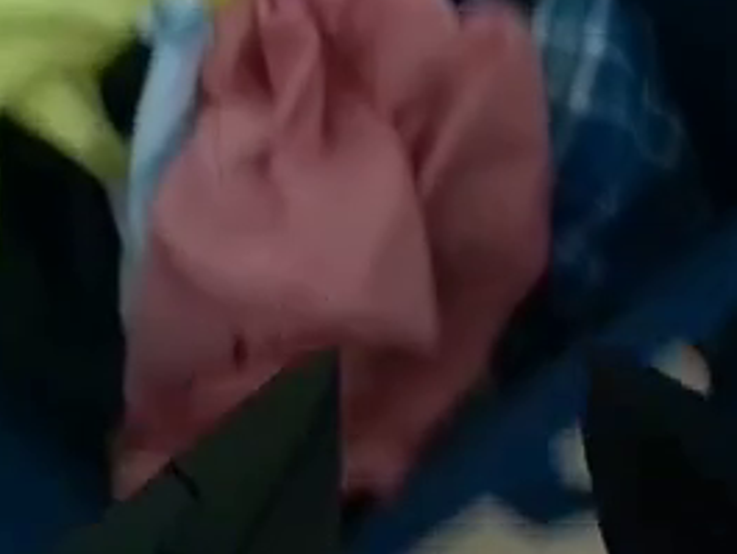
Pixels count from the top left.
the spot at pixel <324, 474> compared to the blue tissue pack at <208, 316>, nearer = Can't see any blue tissue pack.
